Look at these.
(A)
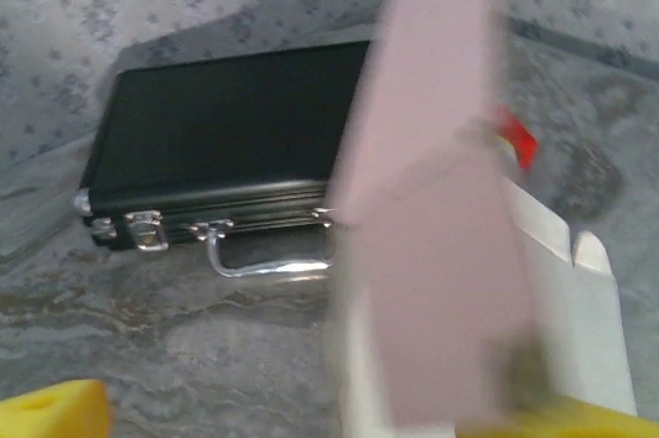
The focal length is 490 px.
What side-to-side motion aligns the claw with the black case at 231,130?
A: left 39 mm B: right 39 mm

A: left 39 mm

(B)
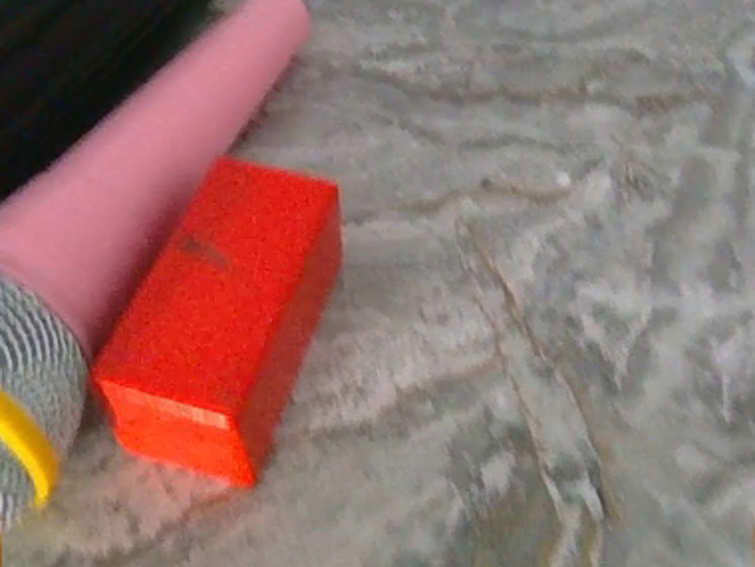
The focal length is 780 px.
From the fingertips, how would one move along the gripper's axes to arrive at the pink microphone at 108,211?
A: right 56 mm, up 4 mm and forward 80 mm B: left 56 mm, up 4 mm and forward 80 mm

B: left 56 mm, up 4 mm and forward 80 mm

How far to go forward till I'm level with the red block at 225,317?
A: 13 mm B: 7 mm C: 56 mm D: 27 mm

C: 56 mm

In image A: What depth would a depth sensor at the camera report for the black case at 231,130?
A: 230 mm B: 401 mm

B: 401 mm

